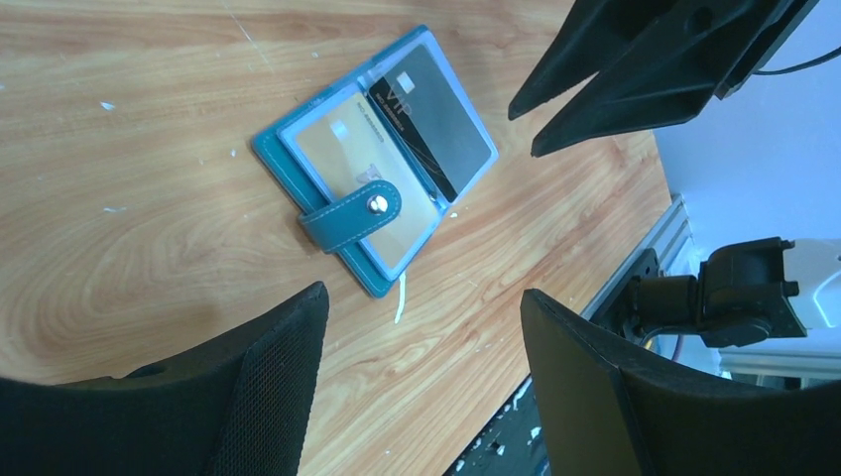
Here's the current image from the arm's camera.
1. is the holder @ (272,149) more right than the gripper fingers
nope
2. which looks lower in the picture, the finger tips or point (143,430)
In the picture, point (143,430) appears lower than the finger tips.
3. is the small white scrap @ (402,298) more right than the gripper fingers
nope
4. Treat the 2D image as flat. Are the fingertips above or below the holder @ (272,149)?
In the 2D image, the fingertips are below the holder @ (272,149).
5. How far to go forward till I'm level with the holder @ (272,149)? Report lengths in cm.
7.8 centimetres more.
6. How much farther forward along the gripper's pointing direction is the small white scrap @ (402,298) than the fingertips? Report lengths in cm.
Approx. 5.4 centimetres.
